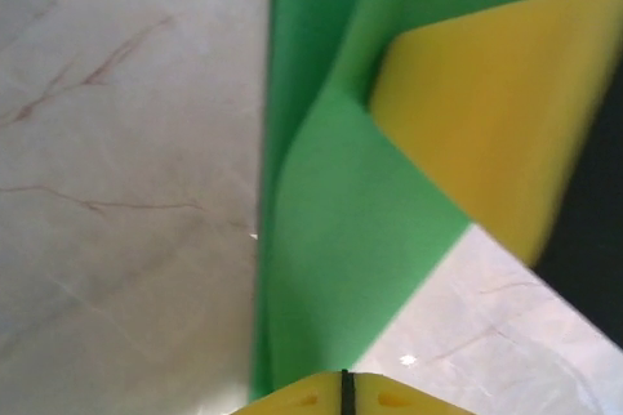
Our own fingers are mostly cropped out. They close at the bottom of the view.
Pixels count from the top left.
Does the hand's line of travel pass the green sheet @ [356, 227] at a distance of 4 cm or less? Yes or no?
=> Yes
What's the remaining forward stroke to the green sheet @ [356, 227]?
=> Roughly 0.8 in
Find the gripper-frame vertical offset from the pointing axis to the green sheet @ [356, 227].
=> Up by 1.0 in
